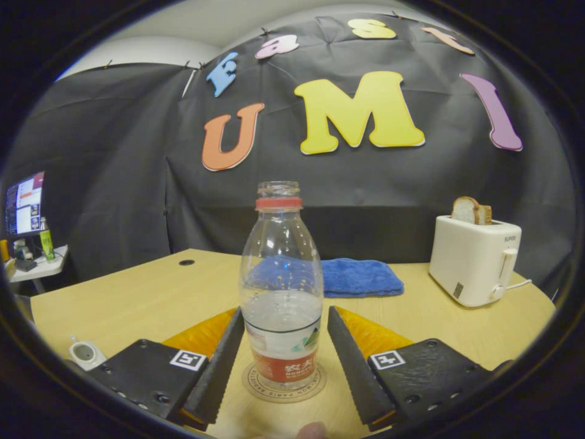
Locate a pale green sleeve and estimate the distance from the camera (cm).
Not found
Check whether the camera can see a wooden table. Write 1 for yes and 0 for no.
1
Depth of point (354, 151) from the viewer? Measure in cm.
49.7 cm
